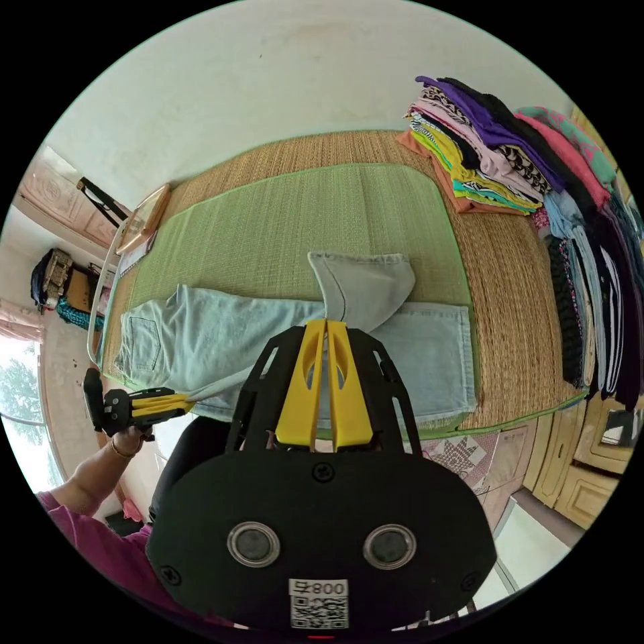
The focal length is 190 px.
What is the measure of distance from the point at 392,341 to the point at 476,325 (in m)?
0.234

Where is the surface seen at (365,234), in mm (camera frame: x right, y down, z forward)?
(114, -256, 477)

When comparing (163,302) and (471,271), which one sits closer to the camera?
(471,271)

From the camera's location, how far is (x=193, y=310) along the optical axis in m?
0.501

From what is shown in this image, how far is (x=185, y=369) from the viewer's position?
1.547ft

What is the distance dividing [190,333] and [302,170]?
27.78 inches

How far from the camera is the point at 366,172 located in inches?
20.64

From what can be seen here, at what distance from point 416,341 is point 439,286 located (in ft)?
0.517

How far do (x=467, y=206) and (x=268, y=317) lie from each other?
2.237 ft

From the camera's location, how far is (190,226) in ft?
2.083

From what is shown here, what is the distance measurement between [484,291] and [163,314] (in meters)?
0.993

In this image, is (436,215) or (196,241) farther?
(196,241)

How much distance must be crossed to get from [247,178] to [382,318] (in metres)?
0.816

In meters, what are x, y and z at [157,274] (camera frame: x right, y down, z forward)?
(-0.730, -0.230, 0.615)

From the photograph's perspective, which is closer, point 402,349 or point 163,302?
point 402,349

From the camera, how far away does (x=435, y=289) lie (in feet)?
1.364

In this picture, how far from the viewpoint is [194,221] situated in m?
0.637

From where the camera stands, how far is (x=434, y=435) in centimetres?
34.5

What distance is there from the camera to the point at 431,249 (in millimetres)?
437

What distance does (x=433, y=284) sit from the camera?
16.49 inches

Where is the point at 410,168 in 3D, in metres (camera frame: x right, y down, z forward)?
(0.315, -0.580, 0.501)
